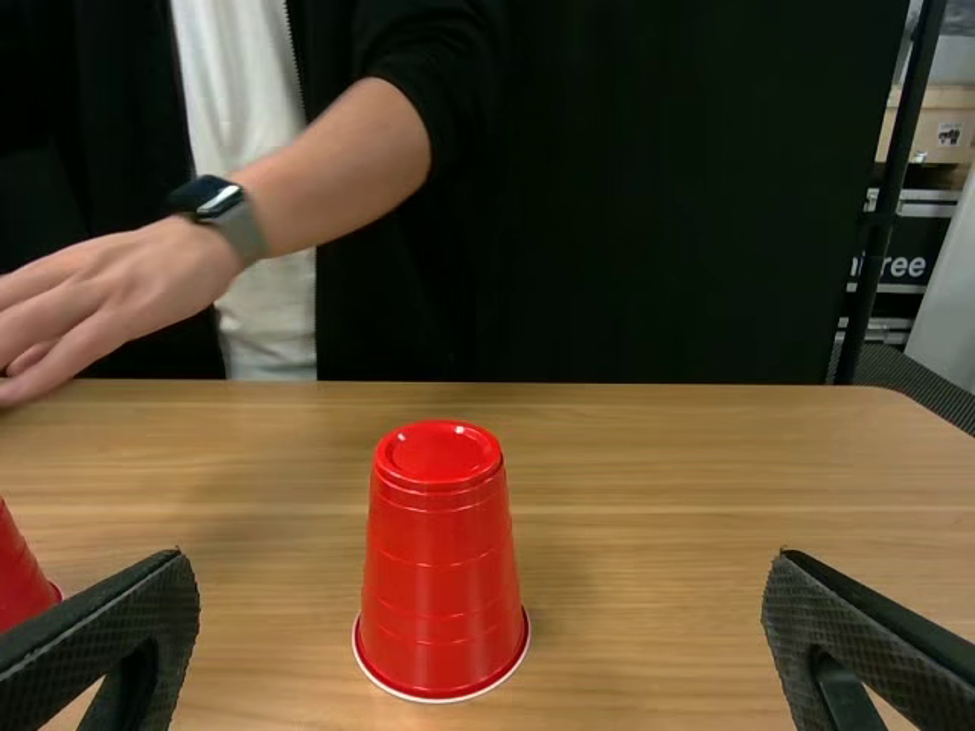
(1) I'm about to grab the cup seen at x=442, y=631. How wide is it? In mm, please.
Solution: 74 millimeters
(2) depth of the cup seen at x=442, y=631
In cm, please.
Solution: 28.2 centimeters
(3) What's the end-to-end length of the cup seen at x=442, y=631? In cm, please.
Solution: 13.9 centimeters
